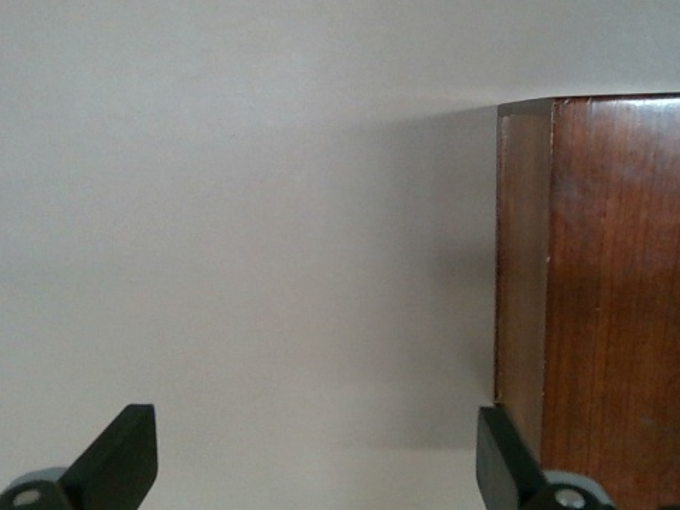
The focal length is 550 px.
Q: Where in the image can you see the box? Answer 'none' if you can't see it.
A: (673, 294)
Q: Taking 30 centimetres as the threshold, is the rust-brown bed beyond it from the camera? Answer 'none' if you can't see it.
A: none
